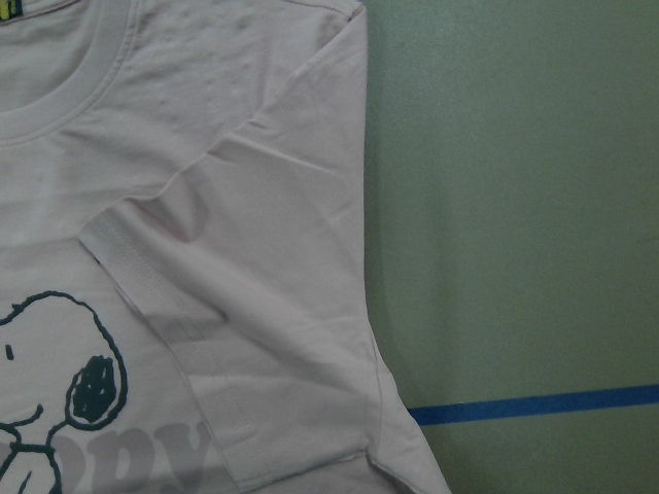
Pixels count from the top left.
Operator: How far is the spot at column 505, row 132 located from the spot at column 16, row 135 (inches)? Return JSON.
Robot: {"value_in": 10.7}
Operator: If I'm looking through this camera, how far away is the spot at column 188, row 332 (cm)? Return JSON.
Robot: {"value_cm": 25.8}
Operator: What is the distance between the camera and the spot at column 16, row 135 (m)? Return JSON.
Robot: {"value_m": 0.268}
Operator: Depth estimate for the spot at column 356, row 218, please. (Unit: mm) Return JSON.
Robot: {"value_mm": 258}
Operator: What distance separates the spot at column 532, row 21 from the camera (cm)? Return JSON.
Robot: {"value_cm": 25.8}
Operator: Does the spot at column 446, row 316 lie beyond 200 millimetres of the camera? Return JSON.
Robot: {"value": true}
